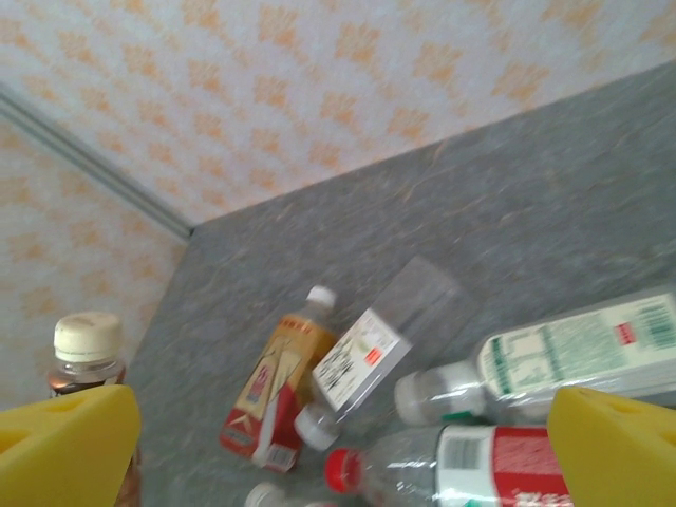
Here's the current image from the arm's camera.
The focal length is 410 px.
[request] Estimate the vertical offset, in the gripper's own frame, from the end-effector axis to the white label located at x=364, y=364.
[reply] 17.2 centimeters down.
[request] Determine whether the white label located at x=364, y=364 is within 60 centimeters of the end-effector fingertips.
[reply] Yes.
